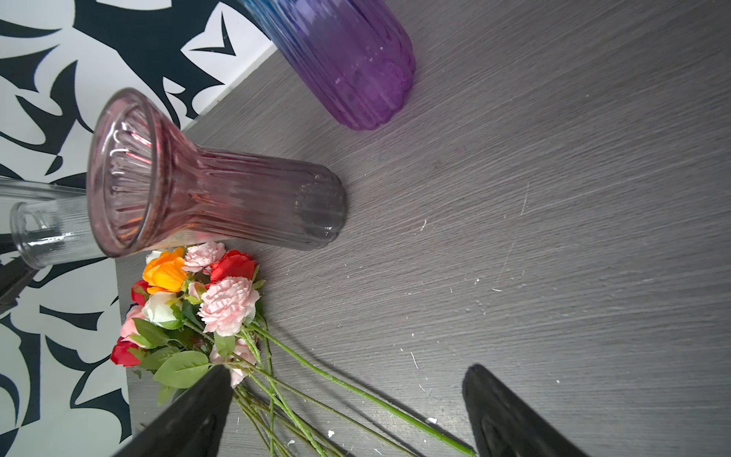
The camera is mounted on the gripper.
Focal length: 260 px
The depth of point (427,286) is 10.7 inches.
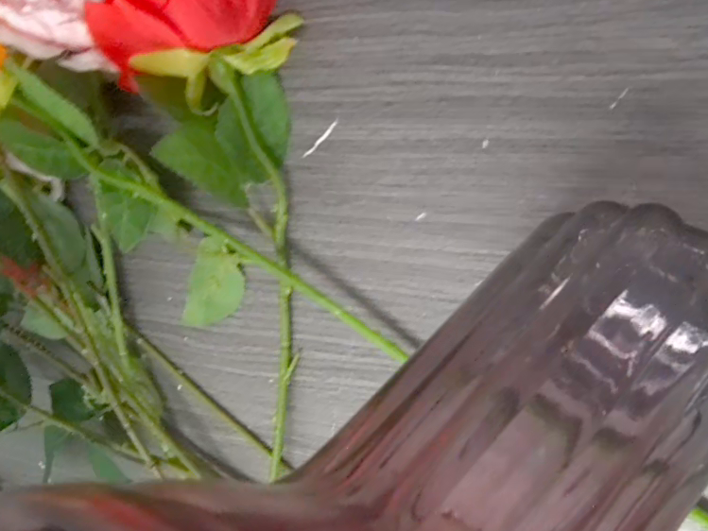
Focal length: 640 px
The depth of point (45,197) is 16.1 inches.
